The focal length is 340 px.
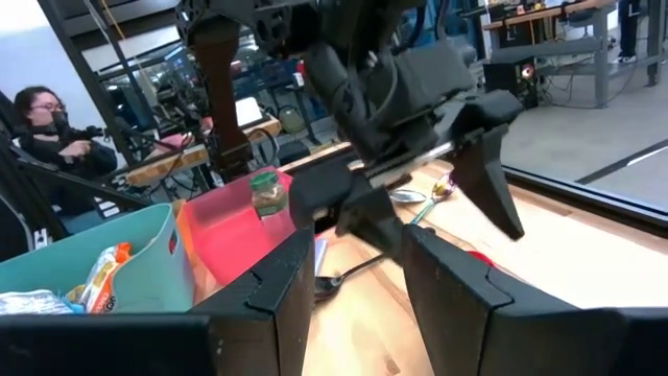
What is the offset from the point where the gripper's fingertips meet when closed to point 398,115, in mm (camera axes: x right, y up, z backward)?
(29, 61, -96)

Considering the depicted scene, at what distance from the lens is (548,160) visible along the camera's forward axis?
2288mm

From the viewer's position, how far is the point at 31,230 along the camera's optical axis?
62.1 cm

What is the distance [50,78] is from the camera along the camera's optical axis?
201.3 cm

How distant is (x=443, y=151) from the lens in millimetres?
254

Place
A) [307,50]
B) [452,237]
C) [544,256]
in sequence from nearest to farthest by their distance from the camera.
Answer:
1. [307,50]
2. [544,256]
3. [452,237]

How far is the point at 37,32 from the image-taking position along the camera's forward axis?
196.8cm

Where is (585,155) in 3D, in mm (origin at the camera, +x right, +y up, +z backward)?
(1648, 201, -2198)

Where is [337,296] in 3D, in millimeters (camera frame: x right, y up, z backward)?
(5, -121, -375)

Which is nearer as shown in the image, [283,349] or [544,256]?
[283,349]

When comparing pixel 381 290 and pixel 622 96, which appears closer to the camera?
pixel 381 290

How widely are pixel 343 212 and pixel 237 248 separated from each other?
0.387 meters

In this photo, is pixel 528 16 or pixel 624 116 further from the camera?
pixel 528 16

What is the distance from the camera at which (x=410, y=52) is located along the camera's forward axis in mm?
188

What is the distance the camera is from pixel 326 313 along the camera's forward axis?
35.5cm

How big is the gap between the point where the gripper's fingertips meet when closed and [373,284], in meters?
0.281

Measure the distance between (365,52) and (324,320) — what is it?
256mm

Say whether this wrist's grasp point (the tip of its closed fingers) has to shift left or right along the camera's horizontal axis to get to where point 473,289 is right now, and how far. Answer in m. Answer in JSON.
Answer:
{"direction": "right", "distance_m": 0.018}

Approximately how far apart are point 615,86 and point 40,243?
3986 mm

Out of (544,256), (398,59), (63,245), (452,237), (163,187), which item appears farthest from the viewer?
(163,187)

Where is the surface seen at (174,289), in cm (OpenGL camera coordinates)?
(-18.0, -11.8, -38.6)

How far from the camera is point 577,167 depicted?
82.47 inches

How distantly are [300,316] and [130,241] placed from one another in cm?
49.7

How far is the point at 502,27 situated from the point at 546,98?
2.810 ft

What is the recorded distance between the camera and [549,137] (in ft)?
8.527

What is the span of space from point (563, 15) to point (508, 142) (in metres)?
1.142

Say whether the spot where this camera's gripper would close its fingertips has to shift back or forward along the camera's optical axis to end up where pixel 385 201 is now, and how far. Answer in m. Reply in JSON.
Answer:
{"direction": "forward", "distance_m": 0.103}
